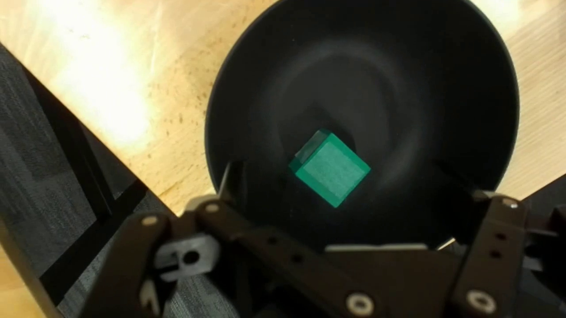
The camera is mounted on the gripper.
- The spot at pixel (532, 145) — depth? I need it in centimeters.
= 25.5
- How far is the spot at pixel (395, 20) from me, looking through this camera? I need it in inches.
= 7.8
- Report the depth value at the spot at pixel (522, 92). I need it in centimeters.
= 24.3
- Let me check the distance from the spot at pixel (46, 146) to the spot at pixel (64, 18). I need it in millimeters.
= 1049
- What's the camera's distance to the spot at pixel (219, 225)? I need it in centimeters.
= 9.9
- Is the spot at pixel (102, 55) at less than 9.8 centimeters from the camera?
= No
